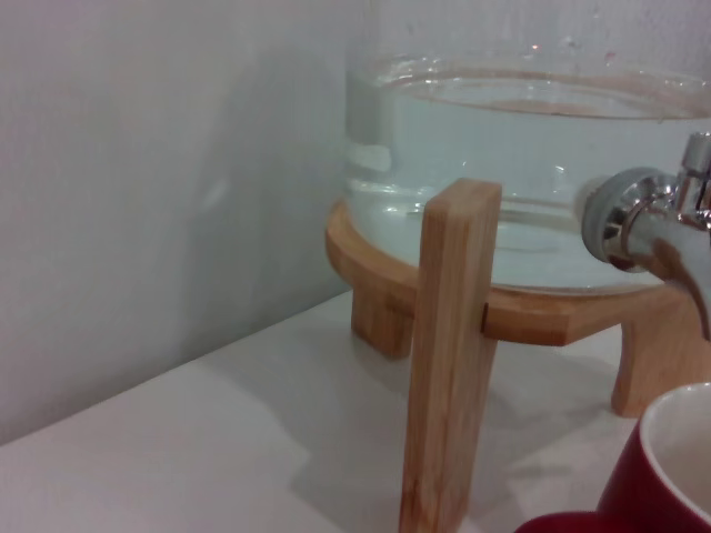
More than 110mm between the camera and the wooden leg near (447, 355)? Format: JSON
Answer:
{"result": true}
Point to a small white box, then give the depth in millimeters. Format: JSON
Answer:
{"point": null, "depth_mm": null}
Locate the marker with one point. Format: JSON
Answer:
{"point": null}
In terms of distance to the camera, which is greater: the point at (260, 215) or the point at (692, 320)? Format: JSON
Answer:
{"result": "point at (260, 215)"}
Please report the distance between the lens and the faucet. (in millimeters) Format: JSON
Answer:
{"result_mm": 199}
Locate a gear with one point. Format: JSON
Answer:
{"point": null}
